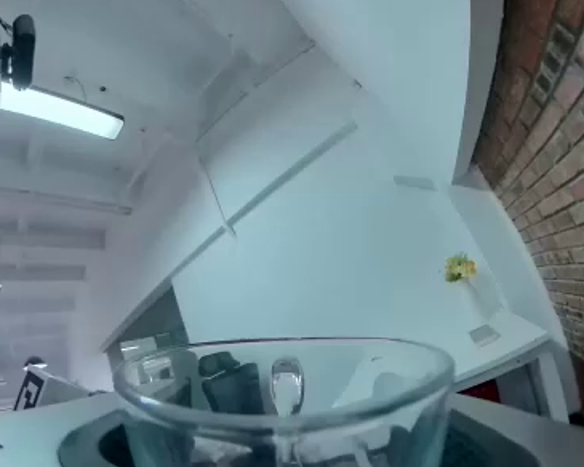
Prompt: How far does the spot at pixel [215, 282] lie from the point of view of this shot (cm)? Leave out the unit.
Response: 199

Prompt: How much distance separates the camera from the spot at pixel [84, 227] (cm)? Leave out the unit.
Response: 305

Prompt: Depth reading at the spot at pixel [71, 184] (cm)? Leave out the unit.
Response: 215

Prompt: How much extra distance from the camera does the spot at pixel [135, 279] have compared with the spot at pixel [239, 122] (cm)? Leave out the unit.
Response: 64

